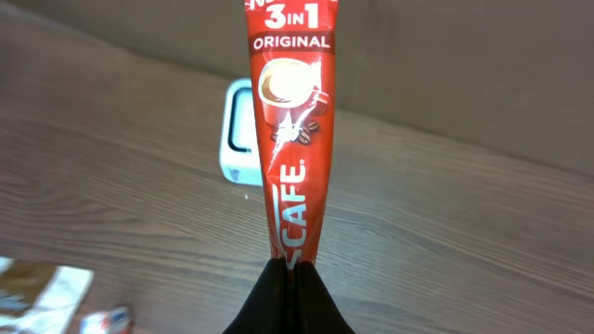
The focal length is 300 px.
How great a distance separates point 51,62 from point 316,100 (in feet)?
2.022

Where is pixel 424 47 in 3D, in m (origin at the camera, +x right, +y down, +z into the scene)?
(0.140, -0.127, 0.322)

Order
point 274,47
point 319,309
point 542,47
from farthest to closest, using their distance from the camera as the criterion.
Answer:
point 542,47
point 274,47
point 319,309

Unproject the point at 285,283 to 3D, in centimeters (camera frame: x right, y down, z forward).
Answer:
(-0.2, 3.2, 8.3)

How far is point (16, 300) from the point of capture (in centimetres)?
35.5

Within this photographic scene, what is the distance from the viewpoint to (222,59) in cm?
46.0

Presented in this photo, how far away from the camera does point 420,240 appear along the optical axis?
15.46 inches

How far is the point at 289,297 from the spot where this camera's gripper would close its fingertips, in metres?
0.015

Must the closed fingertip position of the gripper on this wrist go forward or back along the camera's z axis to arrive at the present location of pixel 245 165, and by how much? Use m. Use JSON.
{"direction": "forward", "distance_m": 0.281}

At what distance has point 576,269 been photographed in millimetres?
376

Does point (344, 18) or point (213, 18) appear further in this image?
point (213, 18)

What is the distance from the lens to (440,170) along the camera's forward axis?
427 millimetres

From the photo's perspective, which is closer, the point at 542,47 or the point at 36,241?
the point at 542,47

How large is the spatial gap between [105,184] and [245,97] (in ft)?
0.789

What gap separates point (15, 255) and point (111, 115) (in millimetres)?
226

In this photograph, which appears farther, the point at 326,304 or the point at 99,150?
the point at 99,150

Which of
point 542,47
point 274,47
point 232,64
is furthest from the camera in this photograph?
point 232,64

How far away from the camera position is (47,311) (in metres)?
0.350

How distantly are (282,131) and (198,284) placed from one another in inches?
13.86

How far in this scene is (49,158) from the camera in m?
0.443

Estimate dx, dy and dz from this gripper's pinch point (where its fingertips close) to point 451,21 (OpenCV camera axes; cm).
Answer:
(15.1, -17.3, 19.1)

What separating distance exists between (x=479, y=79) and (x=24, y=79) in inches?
26.70

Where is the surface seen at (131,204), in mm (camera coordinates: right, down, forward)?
(-226, 54, 416)

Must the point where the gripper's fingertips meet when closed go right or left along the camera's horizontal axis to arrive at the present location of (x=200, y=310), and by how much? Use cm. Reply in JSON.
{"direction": "left", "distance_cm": 11.4}

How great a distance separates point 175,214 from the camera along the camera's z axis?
41.0 centimetres

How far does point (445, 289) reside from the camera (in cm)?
37.0

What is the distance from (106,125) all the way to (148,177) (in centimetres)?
11.7
